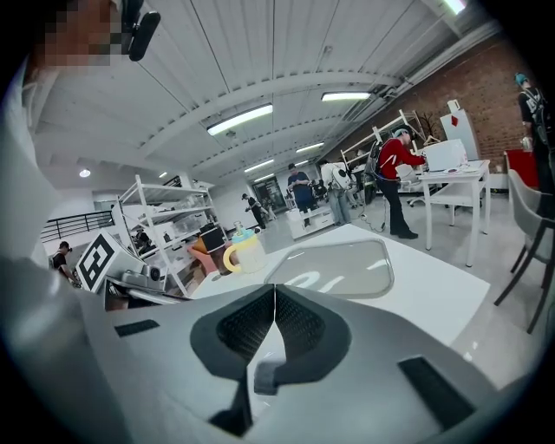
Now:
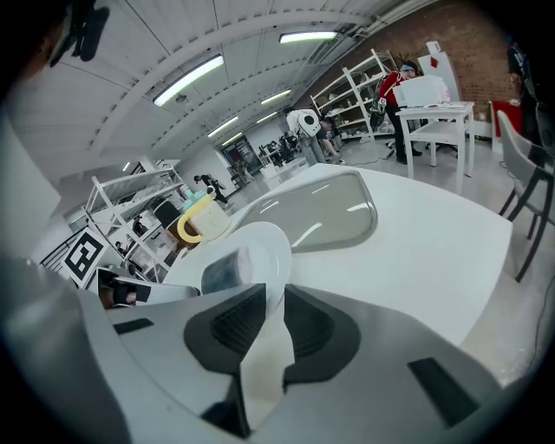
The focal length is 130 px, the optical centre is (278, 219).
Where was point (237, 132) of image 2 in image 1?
[269, 172]
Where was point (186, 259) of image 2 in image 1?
[216, 283]
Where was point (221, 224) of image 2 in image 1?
[261, 261]
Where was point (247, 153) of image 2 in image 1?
[274, 193]
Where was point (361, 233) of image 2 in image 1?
[379, 291]
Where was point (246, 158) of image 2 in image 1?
[273, 197]
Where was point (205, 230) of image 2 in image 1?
[245, 262]
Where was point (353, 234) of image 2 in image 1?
[375, 290]
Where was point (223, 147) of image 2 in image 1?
[254, 183]
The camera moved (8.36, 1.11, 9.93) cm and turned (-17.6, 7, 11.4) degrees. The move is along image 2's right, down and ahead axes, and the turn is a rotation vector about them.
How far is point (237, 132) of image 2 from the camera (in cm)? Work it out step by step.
In image 1: (269, 172)
Lens distortion: too large to triangulate
Estimated depth: about 453.2 cm
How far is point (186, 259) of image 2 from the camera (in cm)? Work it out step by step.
In image 1: (216, 283)
Lens distortion: too large to triangulate
Estimated depth: about 44.1 cm
